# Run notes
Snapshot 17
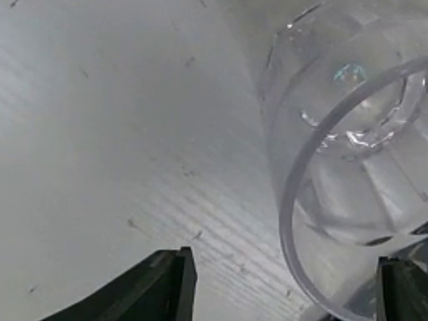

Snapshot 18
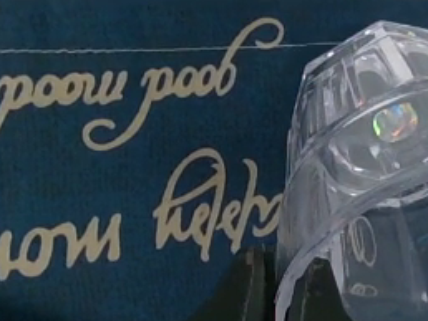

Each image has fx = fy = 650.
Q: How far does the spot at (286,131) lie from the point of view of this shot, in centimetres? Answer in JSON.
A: {"answer_cm": 23.0}
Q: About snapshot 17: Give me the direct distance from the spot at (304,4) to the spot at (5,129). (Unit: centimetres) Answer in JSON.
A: {"answer_cm": 11.1}
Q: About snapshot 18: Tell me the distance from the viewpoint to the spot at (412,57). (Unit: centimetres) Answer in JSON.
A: {"answer_cm": 20.9}
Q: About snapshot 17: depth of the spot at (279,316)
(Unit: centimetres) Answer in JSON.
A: {"answer_cm": 29.0}
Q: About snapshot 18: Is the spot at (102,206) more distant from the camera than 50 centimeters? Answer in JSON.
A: {"answer": false}
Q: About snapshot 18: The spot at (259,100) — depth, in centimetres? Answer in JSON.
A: {"answer_cm": 22.6}
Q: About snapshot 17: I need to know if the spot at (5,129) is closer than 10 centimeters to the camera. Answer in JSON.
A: {"answer": false}
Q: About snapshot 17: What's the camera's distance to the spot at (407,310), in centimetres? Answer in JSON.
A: {"answer_cm": 10.9}
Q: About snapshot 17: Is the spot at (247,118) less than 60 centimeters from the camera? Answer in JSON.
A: {"answer": true}
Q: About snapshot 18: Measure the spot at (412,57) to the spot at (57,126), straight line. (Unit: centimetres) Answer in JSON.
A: {"answer_cm": 11.5}
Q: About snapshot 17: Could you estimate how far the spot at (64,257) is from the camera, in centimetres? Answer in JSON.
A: {"answer_cm": 26.4}
